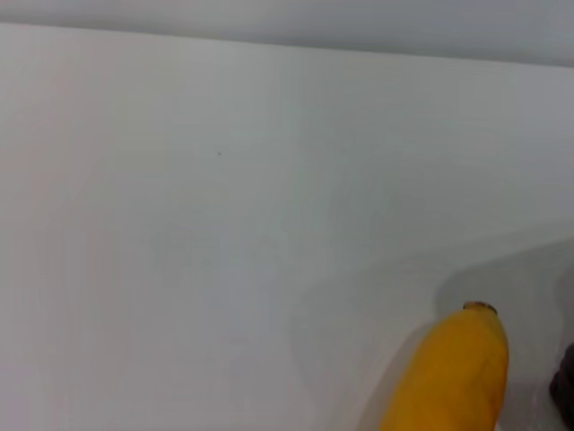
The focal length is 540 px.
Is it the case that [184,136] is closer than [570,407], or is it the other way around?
[570,407]

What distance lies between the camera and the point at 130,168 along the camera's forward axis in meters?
0.318

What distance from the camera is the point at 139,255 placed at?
28.3cm

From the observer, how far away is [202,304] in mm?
271

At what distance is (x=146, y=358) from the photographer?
0.816ft

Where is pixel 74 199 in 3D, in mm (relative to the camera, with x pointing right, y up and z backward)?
(-111, 10, -298)

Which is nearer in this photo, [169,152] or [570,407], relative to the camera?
[570,407]

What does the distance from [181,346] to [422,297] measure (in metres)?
0.128

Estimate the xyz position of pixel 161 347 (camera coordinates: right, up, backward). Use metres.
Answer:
(-0.055, -0.060, -0.253)

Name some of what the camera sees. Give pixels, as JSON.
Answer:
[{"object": "banana", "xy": [453, 378]}]

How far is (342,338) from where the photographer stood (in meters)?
0.270

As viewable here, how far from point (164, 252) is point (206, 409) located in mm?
86

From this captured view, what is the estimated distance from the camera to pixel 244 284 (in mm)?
283

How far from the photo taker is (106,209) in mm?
297

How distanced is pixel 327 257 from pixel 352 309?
0.034 metres

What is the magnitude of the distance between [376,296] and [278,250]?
0.058 meters

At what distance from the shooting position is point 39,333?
249 mm
